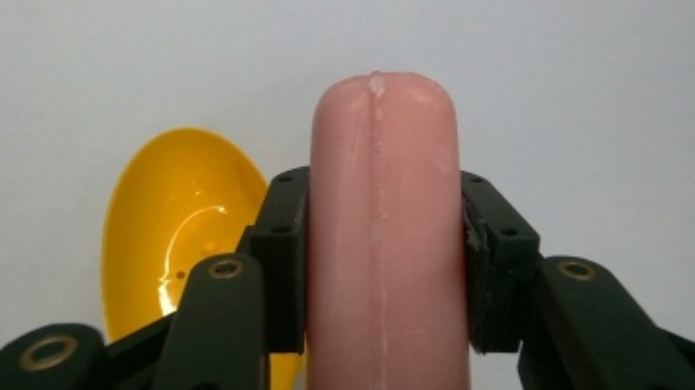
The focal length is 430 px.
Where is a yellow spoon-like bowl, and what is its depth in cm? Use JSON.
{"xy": [177, 234], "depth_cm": 19.1}
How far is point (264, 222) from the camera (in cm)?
8.4
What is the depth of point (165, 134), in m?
0.182
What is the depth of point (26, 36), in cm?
26.2
